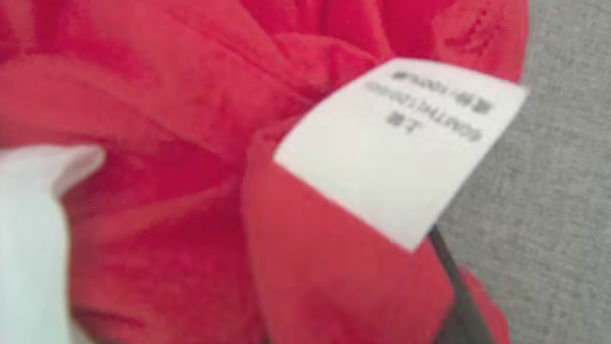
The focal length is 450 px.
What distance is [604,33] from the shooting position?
0.370 ft

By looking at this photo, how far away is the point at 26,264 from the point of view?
82 millimetres

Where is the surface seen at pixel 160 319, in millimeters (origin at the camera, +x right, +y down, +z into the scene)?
(-26, 27, 87)

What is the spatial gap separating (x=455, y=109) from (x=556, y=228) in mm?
59

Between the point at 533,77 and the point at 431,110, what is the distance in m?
0.061

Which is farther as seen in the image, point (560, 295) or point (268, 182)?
point (560, 295)

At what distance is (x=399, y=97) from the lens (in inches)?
2.95

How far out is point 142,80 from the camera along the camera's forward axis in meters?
0.090

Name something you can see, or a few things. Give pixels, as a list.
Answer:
- white care label (398, 143)

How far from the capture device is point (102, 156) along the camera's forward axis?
0.093 metres

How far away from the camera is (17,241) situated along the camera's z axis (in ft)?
0.273

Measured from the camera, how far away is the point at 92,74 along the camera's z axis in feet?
0.298

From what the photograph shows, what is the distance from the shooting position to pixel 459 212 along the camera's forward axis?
10.7 centimetres

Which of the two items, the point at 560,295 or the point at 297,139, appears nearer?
the point at 297,139

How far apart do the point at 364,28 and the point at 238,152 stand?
40 mm

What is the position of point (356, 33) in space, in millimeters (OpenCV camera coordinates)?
(11, -31, 101)

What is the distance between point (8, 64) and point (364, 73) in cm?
6.7
